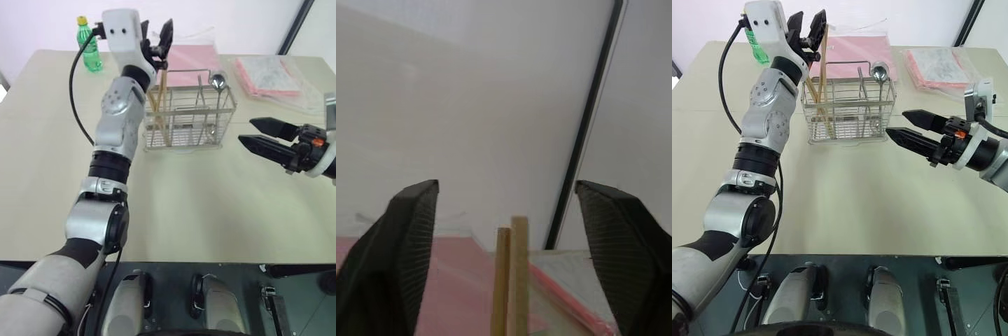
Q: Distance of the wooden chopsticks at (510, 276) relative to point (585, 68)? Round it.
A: 87 cm
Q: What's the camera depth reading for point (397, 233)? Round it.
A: 6 cm
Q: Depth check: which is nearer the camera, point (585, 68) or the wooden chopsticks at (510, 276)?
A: the wooden chopsticks at (510, 276)
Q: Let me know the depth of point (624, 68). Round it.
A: 83 cm
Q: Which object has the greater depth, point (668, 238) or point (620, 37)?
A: point (620, 37)
